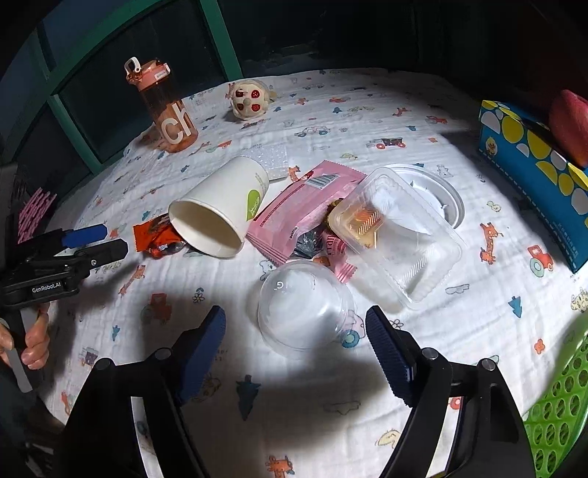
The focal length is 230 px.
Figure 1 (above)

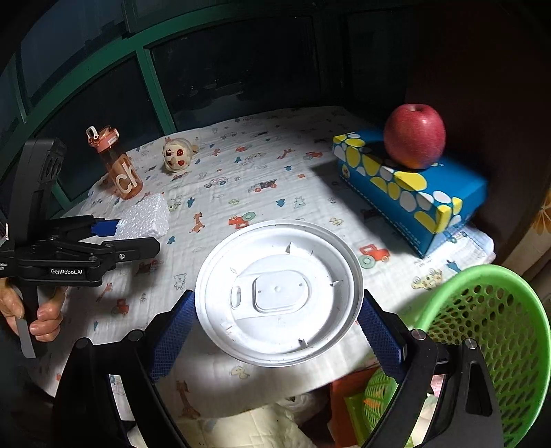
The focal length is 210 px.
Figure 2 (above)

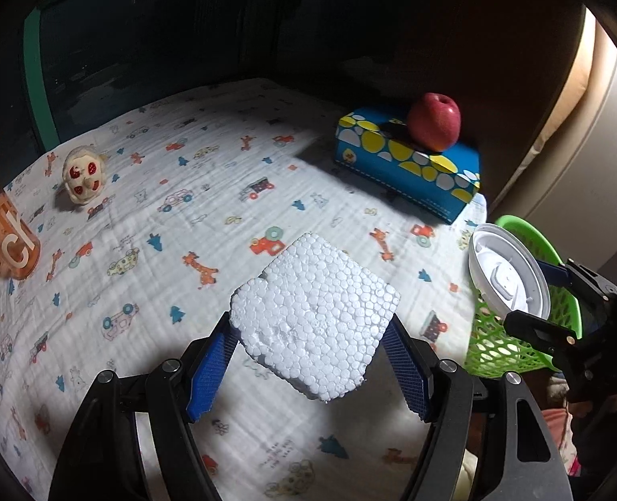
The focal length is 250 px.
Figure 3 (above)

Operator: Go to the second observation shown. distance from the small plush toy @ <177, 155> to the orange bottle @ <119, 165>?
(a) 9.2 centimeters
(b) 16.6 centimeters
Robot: (b)
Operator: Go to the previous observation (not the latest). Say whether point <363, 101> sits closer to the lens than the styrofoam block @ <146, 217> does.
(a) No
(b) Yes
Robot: (a)
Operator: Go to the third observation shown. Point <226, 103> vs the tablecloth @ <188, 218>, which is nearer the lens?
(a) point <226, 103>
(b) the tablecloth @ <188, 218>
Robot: (b)
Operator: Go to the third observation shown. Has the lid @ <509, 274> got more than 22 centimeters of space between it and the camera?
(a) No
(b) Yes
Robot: (a)
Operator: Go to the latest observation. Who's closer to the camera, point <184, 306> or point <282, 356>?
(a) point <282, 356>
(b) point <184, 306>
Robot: (a)
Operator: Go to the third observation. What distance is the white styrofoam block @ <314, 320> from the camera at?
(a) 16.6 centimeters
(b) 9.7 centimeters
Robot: (b)
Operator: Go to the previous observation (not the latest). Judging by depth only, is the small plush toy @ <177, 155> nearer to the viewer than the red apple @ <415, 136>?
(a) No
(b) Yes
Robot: (a)
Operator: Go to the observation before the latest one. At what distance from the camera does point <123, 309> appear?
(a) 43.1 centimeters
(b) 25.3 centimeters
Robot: (b)
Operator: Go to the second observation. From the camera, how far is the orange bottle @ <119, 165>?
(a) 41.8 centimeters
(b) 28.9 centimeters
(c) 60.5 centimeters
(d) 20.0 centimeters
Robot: (a)
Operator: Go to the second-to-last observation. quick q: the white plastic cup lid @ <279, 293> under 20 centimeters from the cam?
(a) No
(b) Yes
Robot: (b)
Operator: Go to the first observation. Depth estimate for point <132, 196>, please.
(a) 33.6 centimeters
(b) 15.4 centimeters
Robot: (a)
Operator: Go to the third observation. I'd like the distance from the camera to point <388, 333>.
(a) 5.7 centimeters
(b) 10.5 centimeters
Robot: (b)
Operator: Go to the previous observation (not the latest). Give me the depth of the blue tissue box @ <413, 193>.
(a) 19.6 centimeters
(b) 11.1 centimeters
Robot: (a)
